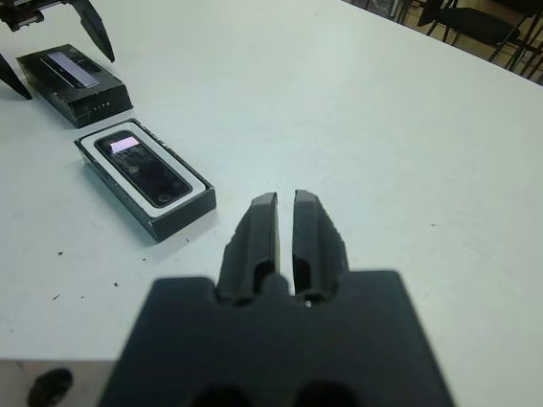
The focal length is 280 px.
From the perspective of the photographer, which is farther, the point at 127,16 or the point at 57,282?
the point at 127,16

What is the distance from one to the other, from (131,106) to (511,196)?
379 millimetres

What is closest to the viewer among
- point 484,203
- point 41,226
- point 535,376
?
point 535,376

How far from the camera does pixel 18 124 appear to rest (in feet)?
0.854

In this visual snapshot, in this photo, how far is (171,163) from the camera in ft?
0.705

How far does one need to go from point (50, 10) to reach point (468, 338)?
2.148ft

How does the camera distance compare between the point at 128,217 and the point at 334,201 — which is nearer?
the point at 128,217

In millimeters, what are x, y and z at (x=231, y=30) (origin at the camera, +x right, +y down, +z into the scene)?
(-63, -275, 460)

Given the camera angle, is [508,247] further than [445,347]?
Yes

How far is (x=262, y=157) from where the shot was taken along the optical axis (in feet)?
0.855

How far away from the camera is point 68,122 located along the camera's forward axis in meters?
0.268

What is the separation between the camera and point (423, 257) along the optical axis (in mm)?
204

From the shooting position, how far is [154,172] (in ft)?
0.682

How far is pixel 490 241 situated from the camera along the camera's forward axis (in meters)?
0.221

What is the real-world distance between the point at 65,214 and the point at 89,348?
99 mm

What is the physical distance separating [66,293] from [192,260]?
0.070 metres

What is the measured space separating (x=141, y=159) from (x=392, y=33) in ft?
1.750

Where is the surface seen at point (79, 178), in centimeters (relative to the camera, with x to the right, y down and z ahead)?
(-14.7, -1.9, 22.5)

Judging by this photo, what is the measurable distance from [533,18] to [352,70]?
2.108 metres

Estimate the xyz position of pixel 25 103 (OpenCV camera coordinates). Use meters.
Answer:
(-0.236, -0.095, 0.280)

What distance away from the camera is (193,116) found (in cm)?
29.2

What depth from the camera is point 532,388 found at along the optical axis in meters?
0.150

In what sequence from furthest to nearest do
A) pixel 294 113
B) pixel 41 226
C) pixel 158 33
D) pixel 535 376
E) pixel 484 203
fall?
pixel 158 33, pixel 294 113, pixel 484 203, pixel 41 226, pixel 535 376
